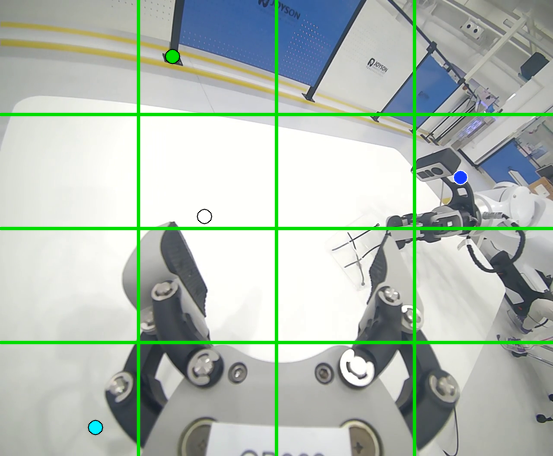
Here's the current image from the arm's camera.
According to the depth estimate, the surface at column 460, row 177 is three hundred fourteen millimetres from the camera.
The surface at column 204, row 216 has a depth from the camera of two hundred sixty-two millimetres.
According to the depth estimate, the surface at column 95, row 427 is one hundred twenty-eight millimetres from the camera.
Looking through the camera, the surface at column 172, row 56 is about one thousand five hundred forty millimetres away.
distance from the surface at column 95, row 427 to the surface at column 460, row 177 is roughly five hundred seven millimetres
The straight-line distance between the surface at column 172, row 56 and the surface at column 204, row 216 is two thousand millimetres.
